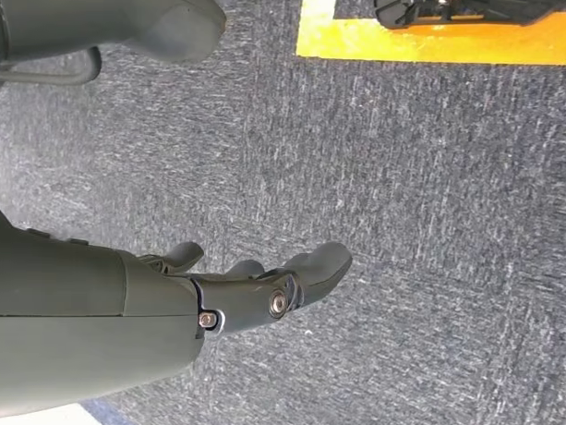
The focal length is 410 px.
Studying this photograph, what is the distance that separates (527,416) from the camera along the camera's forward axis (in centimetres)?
40.0

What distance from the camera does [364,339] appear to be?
45.9 cm

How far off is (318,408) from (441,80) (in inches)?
14.96

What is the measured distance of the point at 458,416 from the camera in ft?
1.401

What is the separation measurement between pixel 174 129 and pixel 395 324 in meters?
0.357

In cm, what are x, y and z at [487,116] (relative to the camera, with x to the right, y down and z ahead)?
(18.2, -8.6, 39.1)

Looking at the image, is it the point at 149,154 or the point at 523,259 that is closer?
the point at 523,259

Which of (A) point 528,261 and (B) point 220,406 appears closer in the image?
(A) point 528,261

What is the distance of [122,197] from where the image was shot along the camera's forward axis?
0.595 meters

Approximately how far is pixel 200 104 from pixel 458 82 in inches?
11.42

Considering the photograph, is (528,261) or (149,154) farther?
(149,154)

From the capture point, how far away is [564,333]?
0.382m

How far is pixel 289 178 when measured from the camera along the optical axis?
0.473 meters

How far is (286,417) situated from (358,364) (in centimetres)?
12.5

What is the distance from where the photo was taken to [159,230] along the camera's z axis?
22.26 inches

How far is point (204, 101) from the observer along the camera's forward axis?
1.675 ft

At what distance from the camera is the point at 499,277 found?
1.314ft

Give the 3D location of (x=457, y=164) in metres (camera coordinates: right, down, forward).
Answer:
(0.162, -0.045, 0.404)

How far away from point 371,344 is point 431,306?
77mm

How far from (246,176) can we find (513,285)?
0.293 metres

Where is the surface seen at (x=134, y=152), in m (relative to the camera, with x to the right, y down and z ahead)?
(-0.214, -0.086, 0.574)
